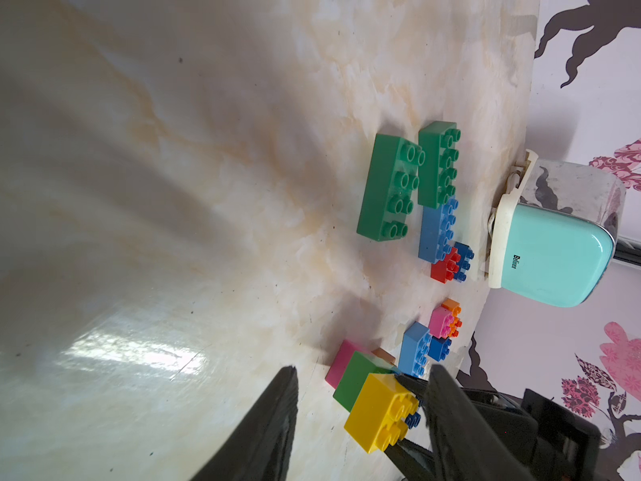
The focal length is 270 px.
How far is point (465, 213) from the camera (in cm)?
38.0
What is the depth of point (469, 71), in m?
0.255
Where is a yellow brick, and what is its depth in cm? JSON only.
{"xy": [376, 426], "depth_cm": 14.7}
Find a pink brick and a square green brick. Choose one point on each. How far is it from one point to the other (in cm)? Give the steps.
Pink brick: pixel (349, 346), depth ≈ 20.5 cm
Square green brick: pixel (365, 364), depth ≈ 18.0 cm
Offset in the image plane ≈ 1.2 cm
Depth offset = 20.5 − 18.0 = 2.5 cm
Distance = √(offset in the image plane² + depth offset²) = √(1.2² + 2.5²) = 2.8 cm
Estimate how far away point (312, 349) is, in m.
0.179
